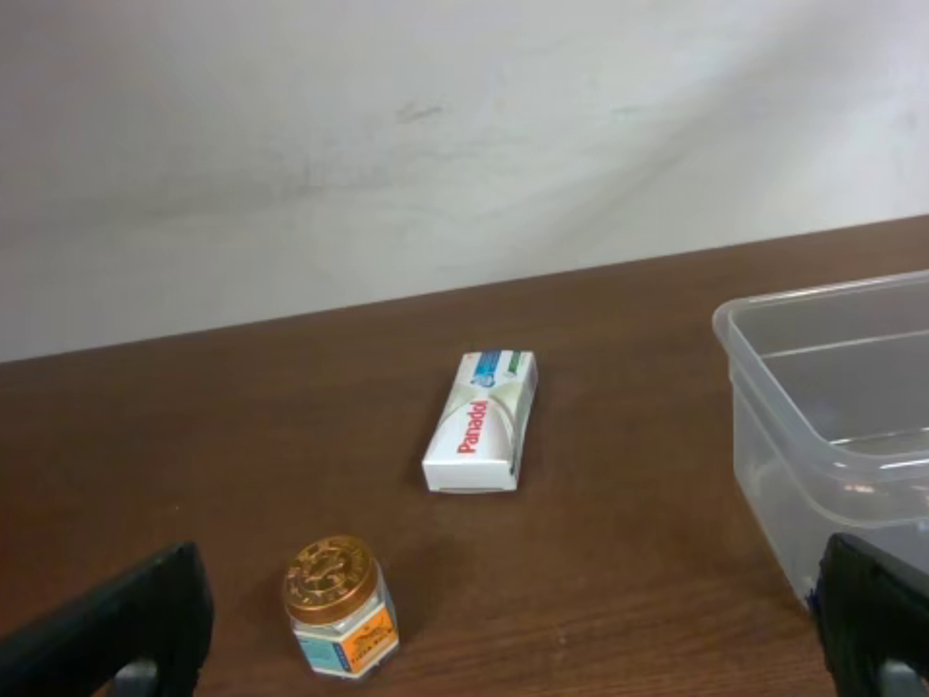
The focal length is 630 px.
the jar horizontal side vs hand = left
